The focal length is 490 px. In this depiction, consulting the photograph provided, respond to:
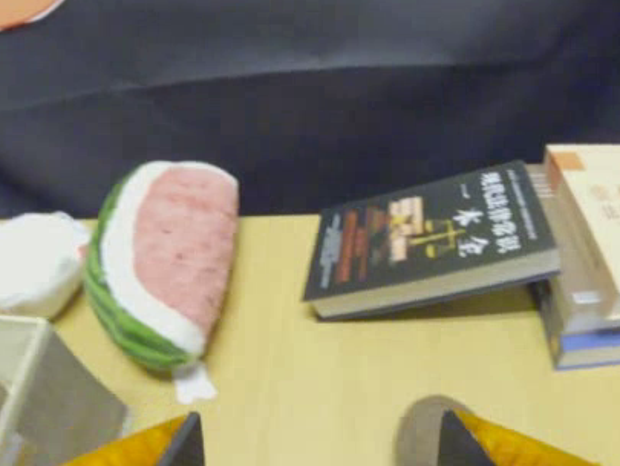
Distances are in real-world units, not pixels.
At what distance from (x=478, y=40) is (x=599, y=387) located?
0.53 meters

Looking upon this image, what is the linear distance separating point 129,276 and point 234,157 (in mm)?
375

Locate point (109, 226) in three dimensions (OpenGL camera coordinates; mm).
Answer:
(-199, 6, -463)

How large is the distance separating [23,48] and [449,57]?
0.67 m

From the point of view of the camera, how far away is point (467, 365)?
1.442ft

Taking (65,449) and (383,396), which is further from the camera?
(383,396)

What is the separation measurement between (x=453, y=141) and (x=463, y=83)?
10.5 cm

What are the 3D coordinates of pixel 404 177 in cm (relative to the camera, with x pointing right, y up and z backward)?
(14.8, 9.9, -75.7)

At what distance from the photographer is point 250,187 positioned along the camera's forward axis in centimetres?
78.6

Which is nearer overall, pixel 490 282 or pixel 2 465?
pixel 2 465

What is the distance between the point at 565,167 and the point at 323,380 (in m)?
0.36

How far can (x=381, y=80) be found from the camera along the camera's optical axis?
66.4 cm

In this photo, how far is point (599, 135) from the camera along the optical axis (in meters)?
0.68

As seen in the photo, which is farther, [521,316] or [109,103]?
[109,103]

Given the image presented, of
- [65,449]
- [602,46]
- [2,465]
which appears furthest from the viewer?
[602,46]

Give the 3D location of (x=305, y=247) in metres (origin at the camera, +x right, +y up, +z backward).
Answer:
(-0.006, -0.022, -0.636)

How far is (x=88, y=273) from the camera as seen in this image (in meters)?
0.44

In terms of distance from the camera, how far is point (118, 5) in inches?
24.08

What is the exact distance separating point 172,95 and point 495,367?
602 millimetres

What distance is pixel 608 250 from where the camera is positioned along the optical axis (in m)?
0.36

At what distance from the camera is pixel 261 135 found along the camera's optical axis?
2.393ft

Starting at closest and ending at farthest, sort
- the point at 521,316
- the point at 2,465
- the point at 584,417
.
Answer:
the point at 2,465
the point at 584,417
the point at 521,316

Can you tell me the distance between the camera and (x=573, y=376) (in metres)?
0.40
